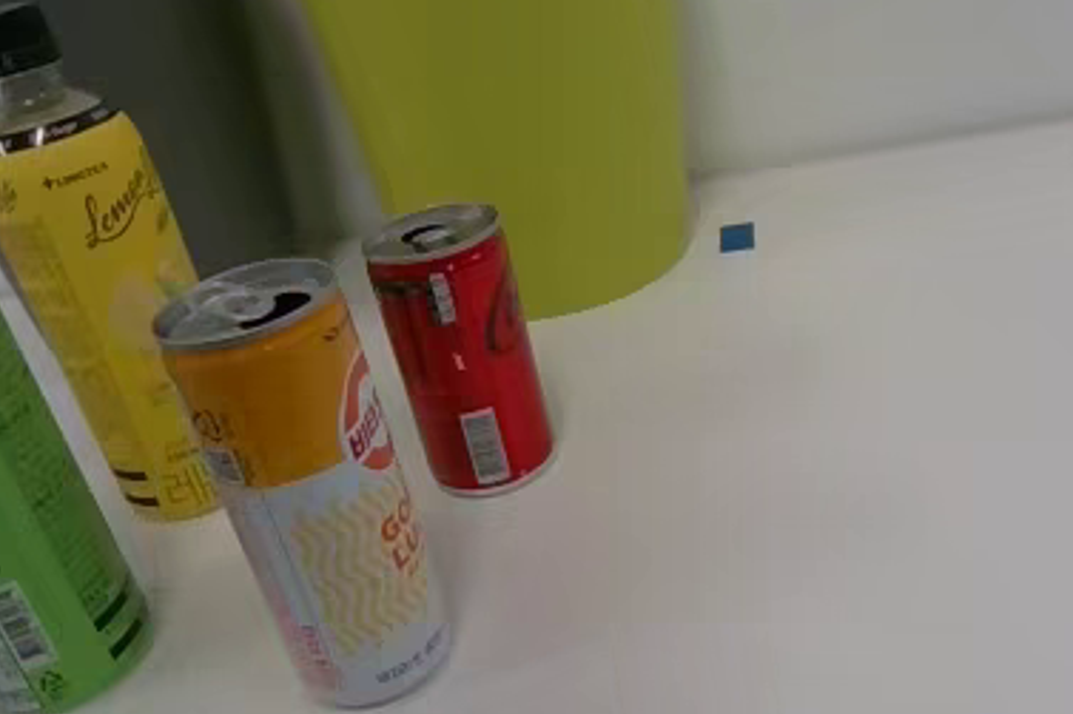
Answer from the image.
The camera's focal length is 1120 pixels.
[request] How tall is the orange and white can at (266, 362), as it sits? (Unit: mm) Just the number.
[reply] 133
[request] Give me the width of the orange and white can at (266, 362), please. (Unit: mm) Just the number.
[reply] 50
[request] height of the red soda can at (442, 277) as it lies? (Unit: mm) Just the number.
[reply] 104
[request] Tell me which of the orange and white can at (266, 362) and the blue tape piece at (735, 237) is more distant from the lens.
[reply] blue tape piece
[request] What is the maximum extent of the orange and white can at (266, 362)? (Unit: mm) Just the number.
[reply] 138
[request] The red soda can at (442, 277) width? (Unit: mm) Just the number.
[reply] 50
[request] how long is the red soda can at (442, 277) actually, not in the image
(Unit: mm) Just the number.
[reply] 111
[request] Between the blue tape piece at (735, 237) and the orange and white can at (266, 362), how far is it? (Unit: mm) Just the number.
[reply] 380
